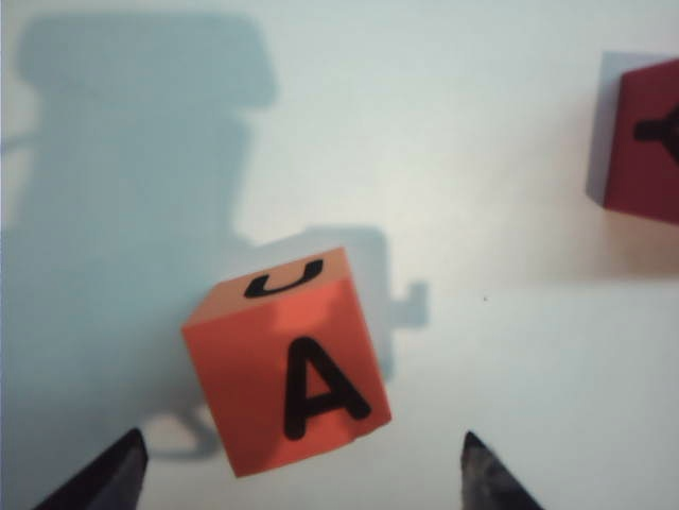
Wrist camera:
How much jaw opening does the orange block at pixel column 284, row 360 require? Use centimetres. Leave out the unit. 5
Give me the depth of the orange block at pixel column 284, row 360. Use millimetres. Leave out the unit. 144
